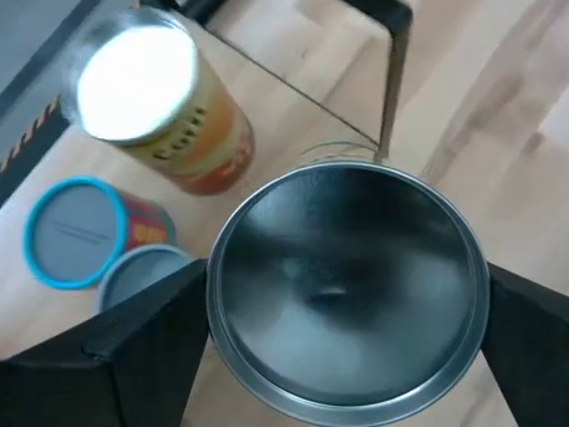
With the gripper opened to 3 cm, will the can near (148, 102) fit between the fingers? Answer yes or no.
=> no
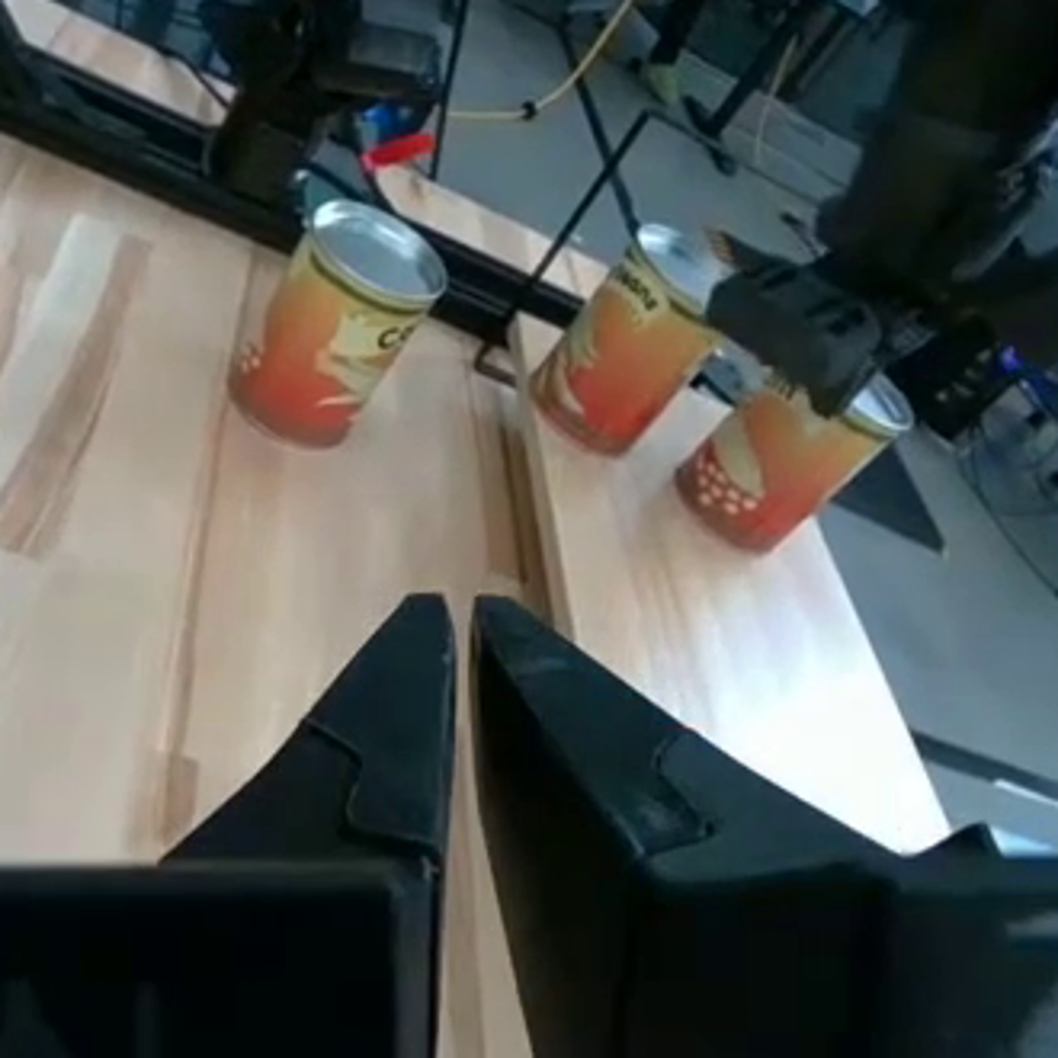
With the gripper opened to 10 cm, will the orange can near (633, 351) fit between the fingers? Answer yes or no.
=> yes
